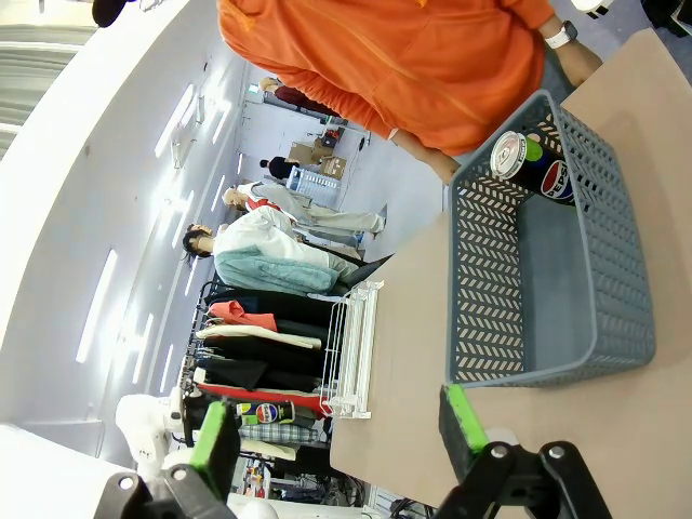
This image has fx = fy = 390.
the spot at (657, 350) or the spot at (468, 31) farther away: spot at (468, 31)
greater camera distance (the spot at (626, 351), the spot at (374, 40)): spot at (374, 40)
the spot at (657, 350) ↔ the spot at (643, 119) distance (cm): 24.8
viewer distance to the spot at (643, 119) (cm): 31.8
